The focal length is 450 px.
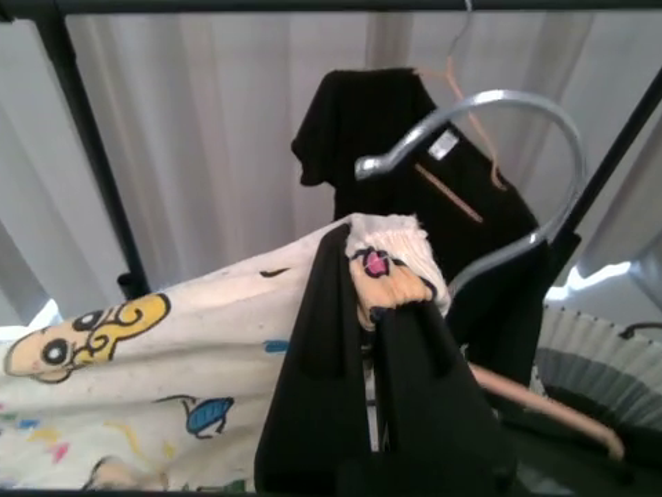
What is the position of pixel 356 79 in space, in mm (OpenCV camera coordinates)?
(36, -235, 623)

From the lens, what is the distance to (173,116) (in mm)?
985

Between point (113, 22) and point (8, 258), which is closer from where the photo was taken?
point (113, 22)

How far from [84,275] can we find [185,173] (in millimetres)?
475

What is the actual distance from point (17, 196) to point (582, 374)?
4.794 feet

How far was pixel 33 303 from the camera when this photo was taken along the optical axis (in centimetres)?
132.7

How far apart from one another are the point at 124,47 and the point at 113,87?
0.303 ft

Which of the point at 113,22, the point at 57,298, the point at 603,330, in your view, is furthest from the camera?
the point at 57,298

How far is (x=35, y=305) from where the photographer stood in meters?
1.34

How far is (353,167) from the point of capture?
691 millimetres

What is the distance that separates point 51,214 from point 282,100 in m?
0.65

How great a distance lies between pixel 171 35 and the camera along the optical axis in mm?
855

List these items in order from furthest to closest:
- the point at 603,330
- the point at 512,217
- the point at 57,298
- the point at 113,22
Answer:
the point at 57,298 → the point at 603,330 → the point at 113,22 → the point at 512,217

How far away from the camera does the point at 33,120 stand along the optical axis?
0.91 m

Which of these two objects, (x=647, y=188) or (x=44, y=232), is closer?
(x=44, y=232)

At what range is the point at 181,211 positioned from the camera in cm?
119.1

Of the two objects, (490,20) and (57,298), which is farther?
(57,298)

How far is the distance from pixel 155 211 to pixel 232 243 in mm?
239

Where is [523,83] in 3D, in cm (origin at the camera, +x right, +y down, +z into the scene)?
(46.0, -39.4, 107.3)

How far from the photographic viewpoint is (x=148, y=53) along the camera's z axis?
0.87m

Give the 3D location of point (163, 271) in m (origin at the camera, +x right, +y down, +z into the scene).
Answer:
(-0.513, 0.072, 1.353)

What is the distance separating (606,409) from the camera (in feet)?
3.77

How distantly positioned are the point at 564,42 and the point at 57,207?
4.145 ft
